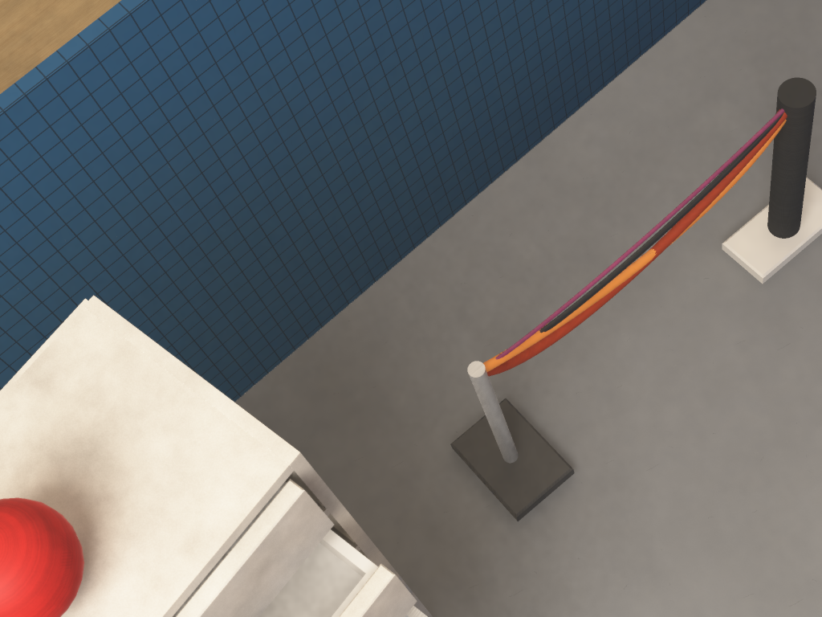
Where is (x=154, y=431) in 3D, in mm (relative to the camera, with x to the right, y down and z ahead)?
(-155, 74, 767)

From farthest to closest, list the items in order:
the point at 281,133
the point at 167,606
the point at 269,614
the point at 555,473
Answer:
the point at 281,133 → the point at 555,473 → the point at 269,614 → the point at 167,606

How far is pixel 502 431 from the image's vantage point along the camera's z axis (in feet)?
3.527

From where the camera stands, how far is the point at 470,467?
1.149m

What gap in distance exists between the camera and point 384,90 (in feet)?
4.871

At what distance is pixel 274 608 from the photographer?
2.856ft

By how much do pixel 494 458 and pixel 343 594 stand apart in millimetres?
312

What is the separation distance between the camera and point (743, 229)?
119.7 centimetres

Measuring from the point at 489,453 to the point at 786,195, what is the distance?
34.8cm

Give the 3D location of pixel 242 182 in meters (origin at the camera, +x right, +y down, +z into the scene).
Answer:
(-0.189, -0.140, 1.424)

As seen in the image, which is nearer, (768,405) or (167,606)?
(167,606)

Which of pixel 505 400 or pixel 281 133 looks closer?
pixel 505 400

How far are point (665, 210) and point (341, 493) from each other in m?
0.415

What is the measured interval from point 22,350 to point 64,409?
61.1 centimetres

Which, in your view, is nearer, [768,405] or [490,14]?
[768,405]

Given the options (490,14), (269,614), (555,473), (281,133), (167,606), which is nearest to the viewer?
(167,606)

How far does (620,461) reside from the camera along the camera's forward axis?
1.136m

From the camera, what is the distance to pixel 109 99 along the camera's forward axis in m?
1.213

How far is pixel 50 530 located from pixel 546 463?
545 mm

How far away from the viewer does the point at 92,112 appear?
3.968 ft

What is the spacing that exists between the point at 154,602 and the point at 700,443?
576 mm

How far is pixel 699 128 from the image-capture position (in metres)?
1.274

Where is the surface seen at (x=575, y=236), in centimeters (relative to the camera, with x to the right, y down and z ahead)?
(16.2, -7.0, 124.8)
